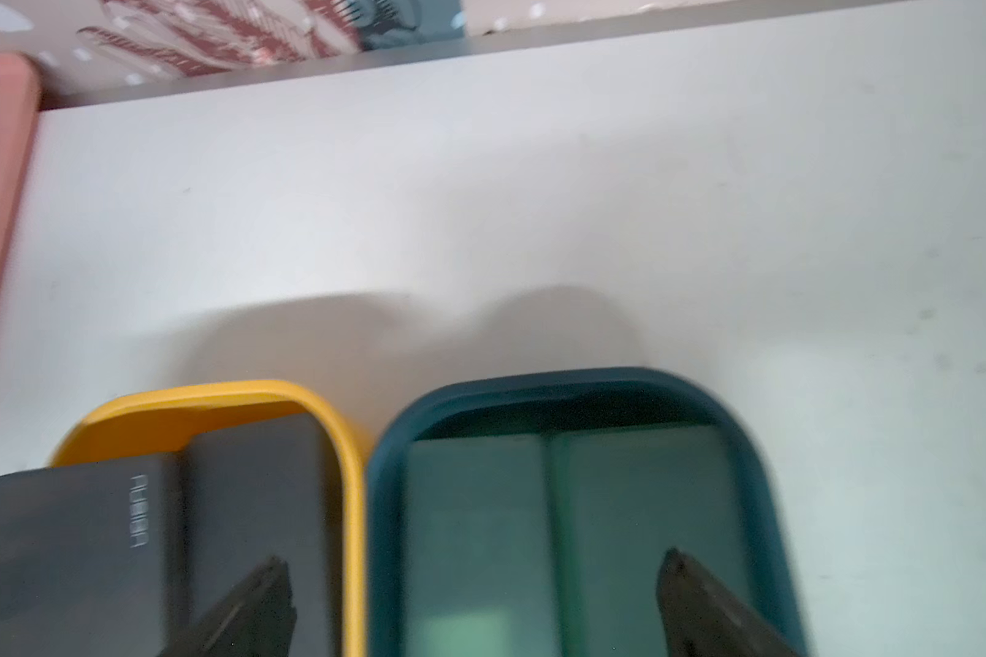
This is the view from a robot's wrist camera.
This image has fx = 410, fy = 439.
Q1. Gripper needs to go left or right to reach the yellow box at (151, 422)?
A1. left

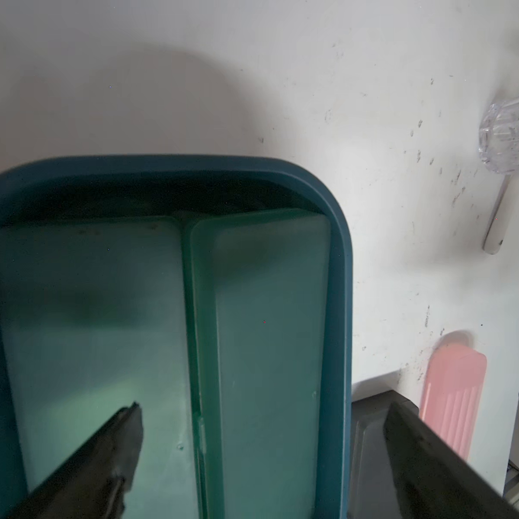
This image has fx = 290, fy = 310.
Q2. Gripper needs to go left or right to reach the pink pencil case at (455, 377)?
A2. right

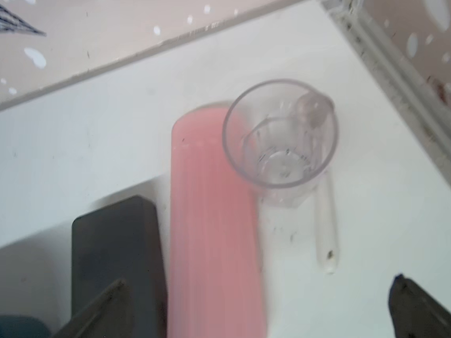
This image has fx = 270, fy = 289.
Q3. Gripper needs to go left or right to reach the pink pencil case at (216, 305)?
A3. left

